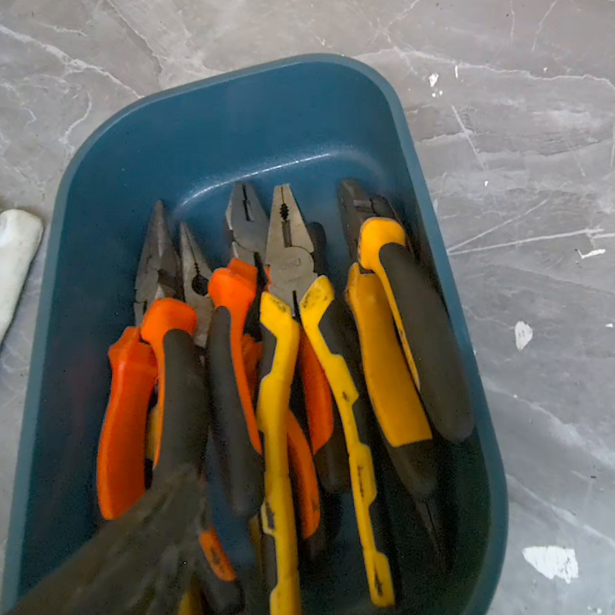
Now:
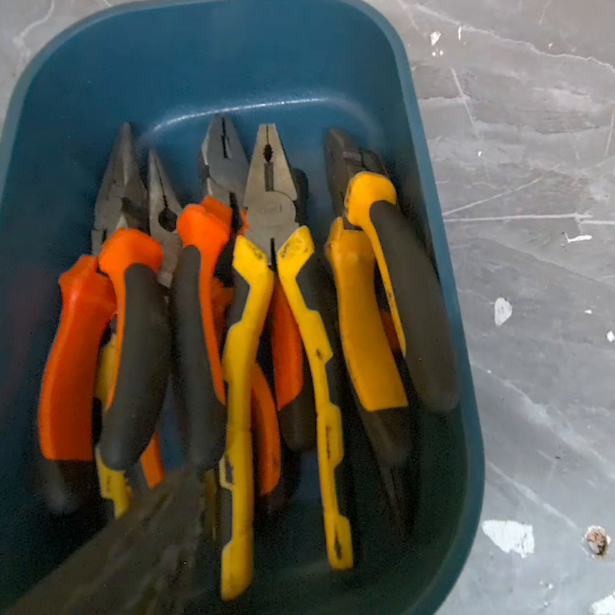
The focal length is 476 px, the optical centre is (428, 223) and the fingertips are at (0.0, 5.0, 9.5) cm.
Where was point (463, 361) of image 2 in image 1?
[476, 388]
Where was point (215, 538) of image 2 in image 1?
[262, 583]
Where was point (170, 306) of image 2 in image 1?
[206, 365]
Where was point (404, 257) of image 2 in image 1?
[412, 294]
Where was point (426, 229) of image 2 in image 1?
[432, 264]
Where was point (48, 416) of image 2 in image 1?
[105, 480]
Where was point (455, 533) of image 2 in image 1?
[484, 558]
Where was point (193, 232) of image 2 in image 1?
[223, 294]
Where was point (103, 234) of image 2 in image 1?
[144, 305]
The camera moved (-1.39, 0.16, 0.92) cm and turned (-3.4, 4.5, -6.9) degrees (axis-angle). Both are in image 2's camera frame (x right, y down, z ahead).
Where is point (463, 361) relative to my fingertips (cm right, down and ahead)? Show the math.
Match in image 1: (476, 388)
Lens distortion: small
Without the rotation = (476, 388) rotated by (3.4, -4.5, 6.9) degrees = (420, 359)
Parallax in x = 420 − 463 = -43 px
Pixels from centre = 420 − 428 = -8 px
Depth = (focal length × move right − pixels from centre × move ahead) ÷ parallax = (476 × (-1.39) − (-8) × 0.92) ÷ (-43) = (-661.64 − (-7.36)) ÷ (-43) = -654.28 ÷ (-43) = 15.2 cm
Right of the camera ≈ 1.1 cm
Down from the camera ≈ 4.1 cm
Offset = (right, down, depth) − fingertips = (1.1, 4.1, 15.2) − (0.0, 5.0, 9.5) = (1.1, -0.9, 5.7) cm
If I closed now, would that point be between the fingertips? no
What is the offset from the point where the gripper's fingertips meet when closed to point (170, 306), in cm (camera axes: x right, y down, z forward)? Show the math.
Match in image 1: (206, 365)
Lens distortion: small
Without the rotation = (206, 365) rotated by (3.4, -4.5, 6.9) degrees = (148, 310)
Parallax in x = 148 − 170 = -22 px
Pixels from centre = 148 − 428 = -280 px
Depth = (focal length × move right − pixels from centre × move ahead) ÷ parallax = (476 × (-1.39) − (-280) × 0.92) ÷ (-22) = (-661.64 − (-257.6)) ÷ (-22) = -404.04 ÷ (-22) = 18.4 cm
Right of the camera ≈ -10.0 cm
Down from the camera ≈ 3.0 cm
Offset = (right, down, depth) − fingertips = (-10.0, 3.0, 18.4) − (0.0, 5.0, 9.5) = (-10.0, -2.0, 8.9) cm
If I closed now, would that point be between the fingertips? no
